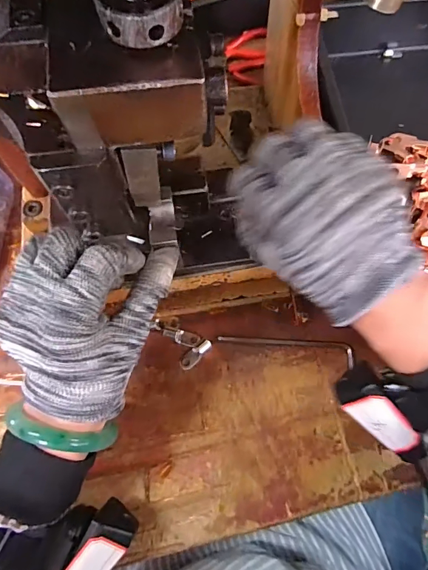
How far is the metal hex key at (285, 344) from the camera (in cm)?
36.1
